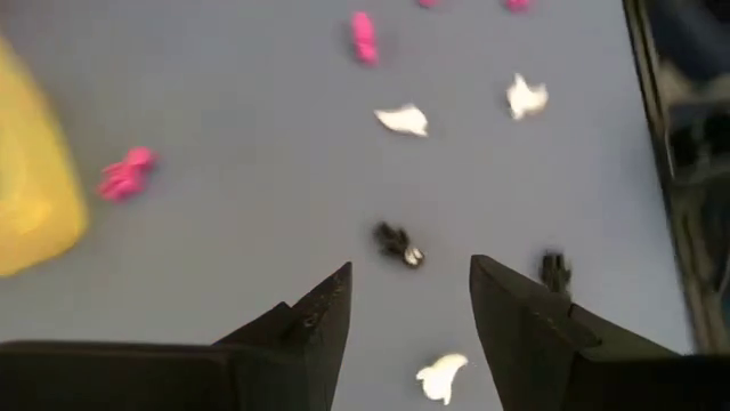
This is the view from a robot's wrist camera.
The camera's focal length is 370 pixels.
How far is the small white trinket at [404, 119] from where the fingertips are?
Answer:
approximately 16.0 cm
How far is the white ghost at [528, 97] from where the fingertips are?
Answer:
approximately 21.9 cm
